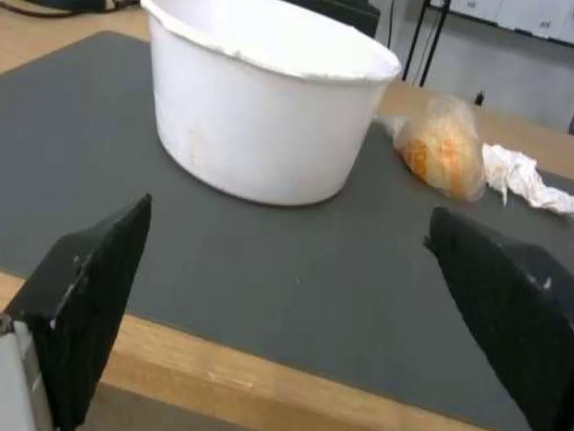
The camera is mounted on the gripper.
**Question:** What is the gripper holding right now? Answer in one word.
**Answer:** Nothing

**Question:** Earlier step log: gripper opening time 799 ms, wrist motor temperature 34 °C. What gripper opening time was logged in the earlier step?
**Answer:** It was 799 ms.

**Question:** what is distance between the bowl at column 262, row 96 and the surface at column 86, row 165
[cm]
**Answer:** about 13.6 cm

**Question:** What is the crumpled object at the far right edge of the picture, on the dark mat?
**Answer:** It looks like a crumpled white tissue or paper towel.

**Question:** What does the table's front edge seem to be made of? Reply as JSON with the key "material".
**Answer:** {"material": "wood"}

